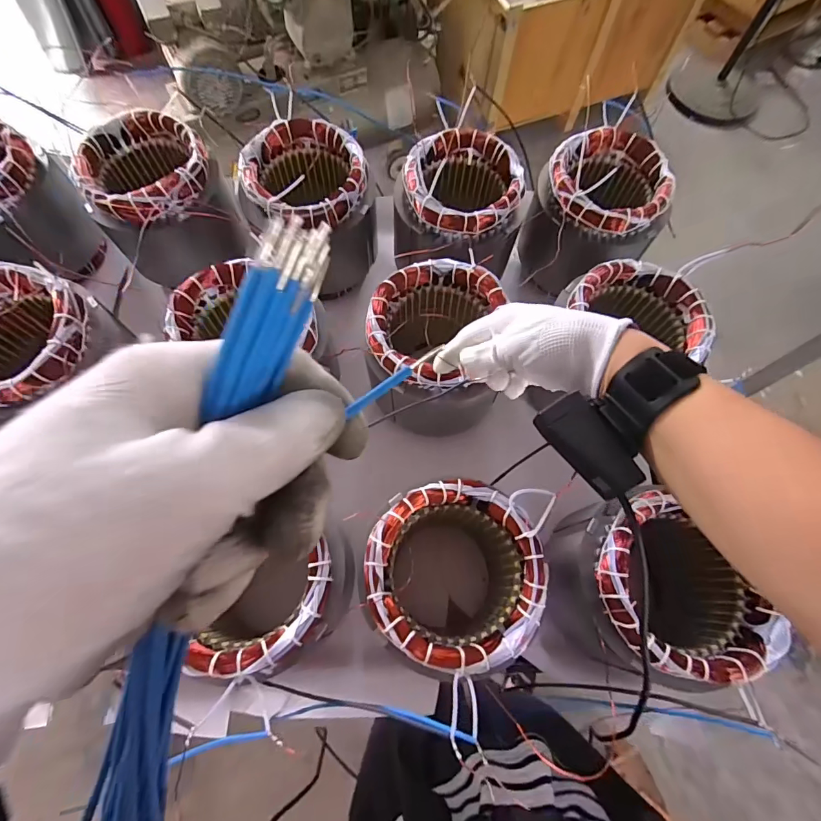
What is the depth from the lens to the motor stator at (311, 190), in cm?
54.1
